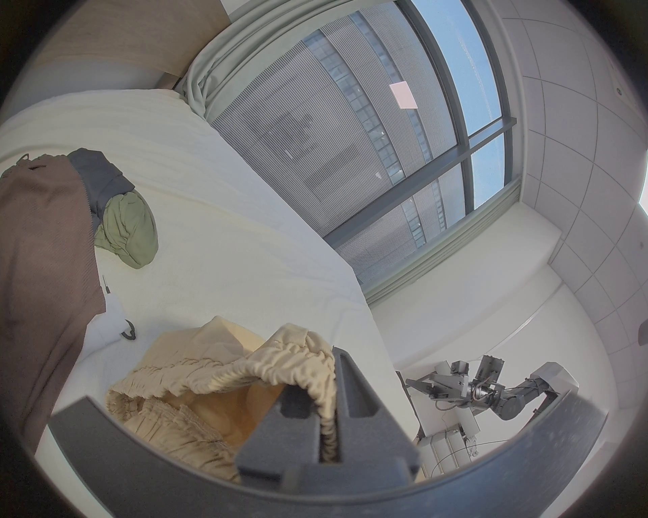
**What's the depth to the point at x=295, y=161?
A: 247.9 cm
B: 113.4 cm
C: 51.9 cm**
B

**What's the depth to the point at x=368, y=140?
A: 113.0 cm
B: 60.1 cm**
A

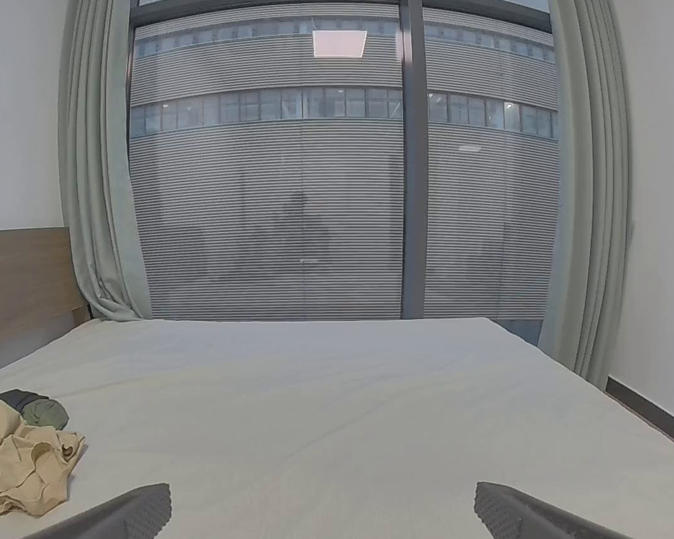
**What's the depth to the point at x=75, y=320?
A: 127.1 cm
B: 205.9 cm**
A

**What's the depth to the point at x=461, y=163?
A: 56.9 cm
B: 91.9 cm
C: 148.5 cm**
C

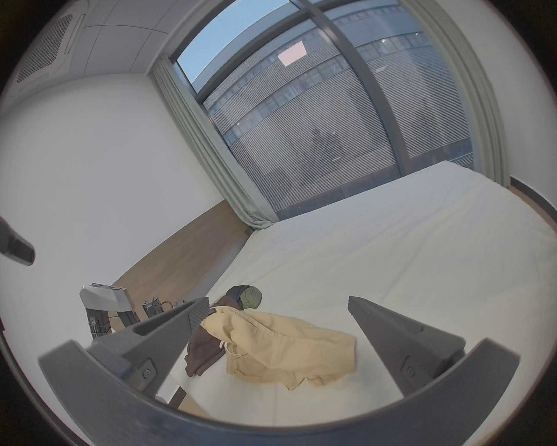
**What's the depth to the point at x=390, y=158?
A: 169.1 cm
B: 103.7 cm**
B

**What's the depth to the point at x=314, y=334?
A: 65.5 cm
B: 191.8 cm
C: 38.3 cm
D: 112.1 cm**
C

